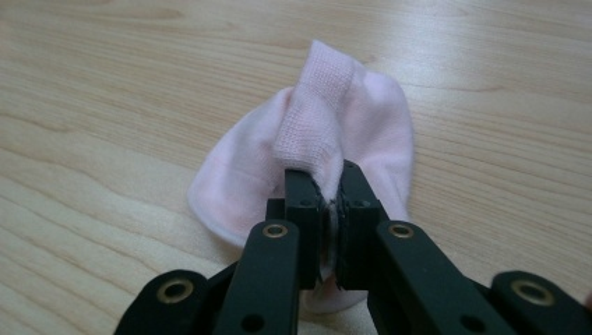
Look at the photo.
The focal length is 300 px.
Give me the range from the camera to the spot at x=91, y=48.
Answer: 163 mm.
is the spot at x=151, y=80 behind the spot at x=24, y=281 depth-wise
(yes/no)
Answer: Yes.
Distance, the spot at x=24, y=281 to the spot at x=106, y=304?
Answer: 30 mm.
